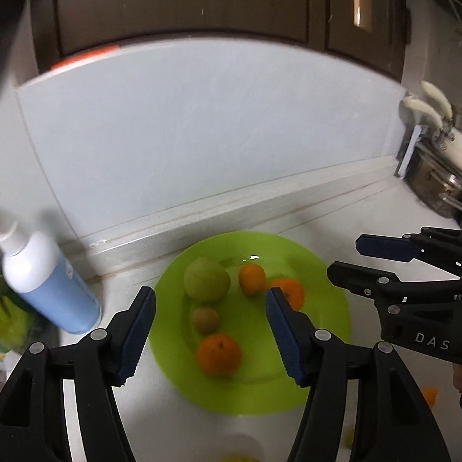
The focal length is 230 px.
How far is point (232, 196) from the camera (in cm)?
29.6
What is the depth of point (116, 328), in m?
0.082
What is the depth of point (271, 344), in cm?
20.9
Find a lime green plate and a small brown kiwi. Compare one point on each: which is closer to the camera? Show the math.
Lime green plate: pixel (268, 382), depth ~ 17.6 cm
Small brown kiwi: pixel (206, 319), depth ~ 20.9 cm
Depths: 17.6 < 20.9
Closer: lime green plate
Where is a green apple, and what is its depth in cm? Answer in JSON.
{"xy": [207, 280], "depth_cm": 21.9}
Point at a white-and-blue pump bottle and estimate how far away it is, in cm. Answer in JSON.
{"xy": [44, 282], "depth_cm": 14.2}
